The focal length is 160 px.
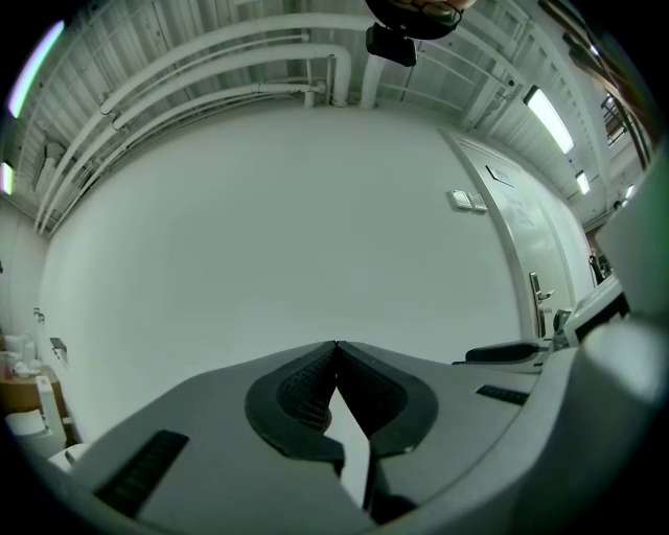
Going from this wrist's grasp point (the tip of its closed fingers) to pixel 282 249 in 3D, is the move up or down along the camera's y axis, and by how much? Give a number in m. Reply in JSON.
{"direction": "up", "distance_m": 0.096}

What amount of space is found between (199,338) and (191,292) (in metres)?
0.127

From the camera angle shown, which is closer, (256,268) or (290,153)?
(256,268)

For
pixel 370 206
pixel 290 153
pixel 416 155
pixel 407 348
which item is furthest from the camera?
pixel 416 155

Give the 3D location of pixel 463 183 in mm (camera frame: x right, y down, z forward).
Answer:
(623, -397, 589)

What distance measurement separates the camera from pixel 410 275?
40.6 centimetres

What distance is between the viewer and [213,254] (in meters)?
0.384

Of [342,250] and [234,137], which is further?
[234,137]

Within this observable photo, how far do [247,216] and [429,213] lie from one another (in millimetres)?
594

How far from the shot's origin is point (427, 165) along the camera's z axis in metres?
0.589

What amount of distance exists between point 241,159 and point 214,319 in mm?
604

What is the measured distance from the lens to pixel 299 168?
0.507 meters

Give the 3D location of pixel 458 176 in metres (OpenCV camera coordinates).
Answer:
(0.612, -0.442, 0.603)

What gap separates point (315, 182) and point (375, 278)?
1.198 ft

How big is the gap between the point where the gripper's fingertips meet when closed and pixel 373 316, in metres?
0.277

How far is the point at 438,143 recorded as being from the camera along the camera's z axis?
0.694 metres

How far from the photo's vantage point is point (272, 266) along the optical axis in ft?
1.259

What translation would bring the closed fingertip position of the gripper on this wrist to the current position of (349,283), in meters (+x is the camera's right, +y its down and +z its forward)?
(0.029, -0.008, 0.275)

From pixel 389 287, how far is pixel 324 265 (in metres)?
0.174

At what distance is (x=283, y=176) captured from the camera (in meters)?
0.491

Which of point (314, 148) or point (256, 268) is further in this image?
point (314, 148)

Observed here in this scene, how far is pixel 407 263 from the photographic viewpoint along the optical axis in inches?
16.41

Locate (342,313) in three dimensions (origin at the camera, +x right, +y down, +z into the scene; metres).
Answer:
(0.018, 0.114, 0.360)

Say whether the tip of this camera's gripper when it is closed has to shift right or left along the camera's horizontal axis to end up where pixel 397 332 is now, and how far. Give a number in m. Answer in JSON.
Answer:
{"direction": "right", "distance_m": 0.146}

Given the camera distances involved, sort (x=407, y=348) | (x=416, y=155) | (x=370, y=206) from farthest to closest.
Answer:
1. (x=416, y=155)
2. (x=370, y=206)
3. (x=407, y=348)

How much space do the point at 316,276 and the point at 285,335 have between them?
6.20 inches

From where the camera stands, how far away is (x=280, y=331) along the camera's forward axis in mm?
337
